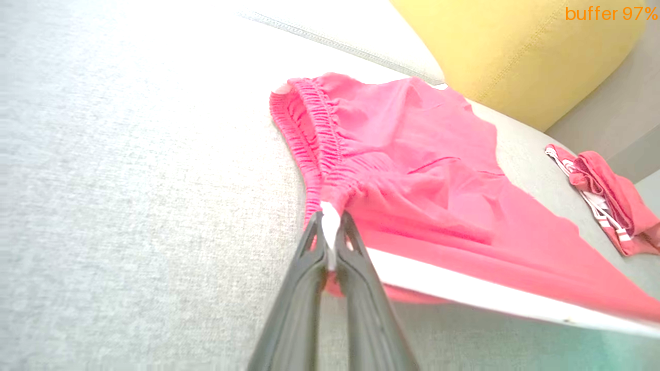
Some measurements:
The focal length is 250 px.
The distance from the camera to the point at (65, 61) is 17 cm.
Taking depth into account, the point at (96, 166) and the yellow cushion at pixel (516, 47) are 75 cm apart.
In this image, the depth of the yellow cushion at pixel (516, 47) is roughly 54 cm.
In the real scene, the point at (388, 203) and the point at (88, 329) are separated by 14 cm, point to point.
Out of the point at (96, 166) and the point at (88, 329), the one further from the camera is the point at (96, 166).
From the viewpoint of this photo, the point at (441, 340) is 16 cm away.
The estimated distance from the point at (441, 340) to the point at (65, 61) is 33 cm.
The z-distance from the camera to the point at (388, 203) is 12 cm.
